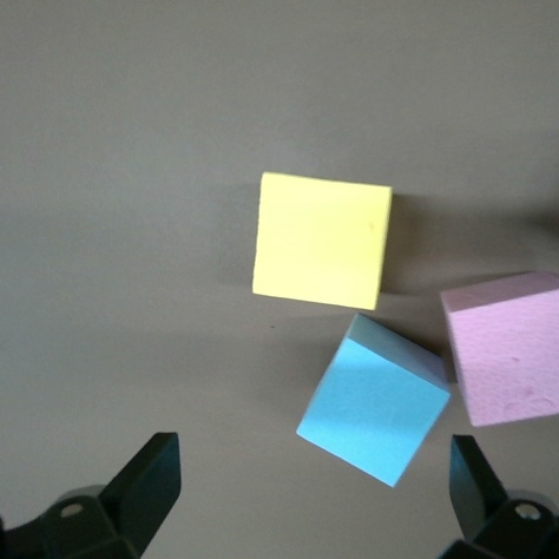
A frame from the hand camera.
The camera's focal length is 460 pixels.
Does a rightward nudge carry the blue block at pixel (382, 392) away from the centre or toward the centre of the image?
Away from the centre.
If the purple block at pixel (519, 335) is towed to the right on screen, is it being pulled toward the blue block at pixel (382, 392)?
No.
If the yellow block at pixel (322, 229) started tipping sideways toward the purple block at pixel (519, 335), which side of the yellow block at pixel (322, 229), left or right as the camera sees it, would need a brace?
Right.
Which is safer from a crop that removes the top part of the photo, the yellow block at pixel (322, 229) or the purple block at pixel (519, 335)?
The purple block.
